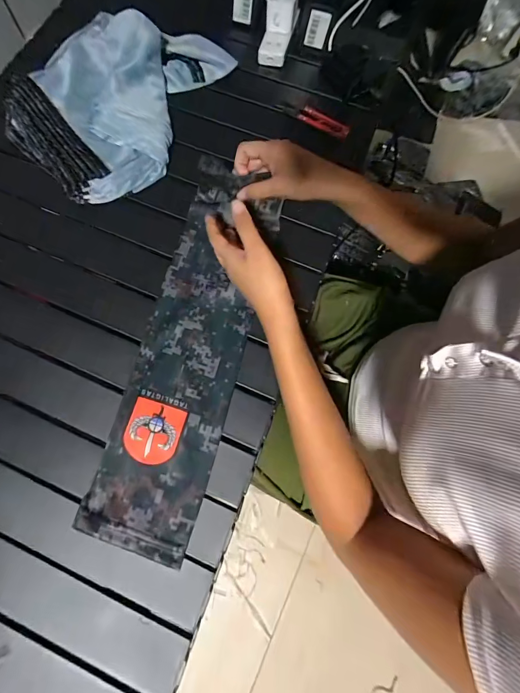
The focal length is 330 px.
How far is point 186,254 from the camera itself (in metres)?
0.41

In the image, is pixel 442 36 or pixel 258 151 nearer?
pixel 258 151

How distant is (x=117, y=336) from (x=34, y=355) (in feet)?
0.33

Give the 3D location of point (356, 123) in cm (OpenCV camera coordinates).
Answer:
(28.1, -67.0, 93.6)

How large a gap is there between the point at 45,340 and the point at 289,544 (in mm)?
679

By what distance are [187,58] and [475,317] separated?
0.54 metres

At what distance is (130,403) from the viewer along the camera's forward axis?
1.233 ft

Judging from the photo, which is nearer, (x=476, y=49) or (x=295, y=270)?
(x=295, y=270)

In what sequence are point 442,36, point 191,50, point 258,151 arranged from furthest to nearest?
point 442,36 > point 191,50 > point 258,151

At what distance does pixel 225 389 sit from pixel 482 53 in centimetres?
144.0

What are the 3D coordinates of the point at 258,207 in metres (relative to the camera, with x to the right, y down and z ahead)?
(-0.004, -0.180, 0.401)

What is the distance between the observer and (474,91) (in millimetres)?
1028

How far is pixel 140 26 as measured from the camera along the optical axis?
1.273 feet

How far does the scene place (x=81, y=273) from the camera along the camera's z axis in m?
0.39

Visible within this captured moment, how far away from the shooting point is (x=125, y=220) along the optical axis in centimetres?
41.6

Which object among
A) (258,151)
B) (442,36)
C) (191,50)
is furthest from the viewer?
(442,36)

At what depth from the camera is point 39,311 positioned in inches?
15.17

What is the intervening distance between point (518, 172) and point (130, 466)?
132.1cm

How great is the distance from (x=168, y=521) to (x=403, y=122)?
1.17m

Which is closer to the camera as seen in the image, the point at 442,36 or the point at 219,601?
the point at 219,601

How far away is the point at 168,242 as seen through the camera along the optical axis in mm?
419

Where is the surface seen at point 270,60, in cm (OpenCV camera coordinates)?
(1.5, -46.3, 47.4)

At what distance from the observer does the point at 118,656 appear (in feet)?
1.18
